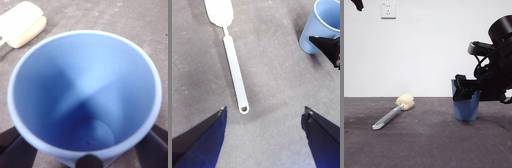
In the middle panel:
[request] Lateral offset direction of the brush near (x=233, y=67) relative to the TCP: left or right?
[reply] left
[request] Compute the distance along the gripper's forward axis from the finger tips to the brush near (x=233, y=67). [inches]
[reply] 9.7
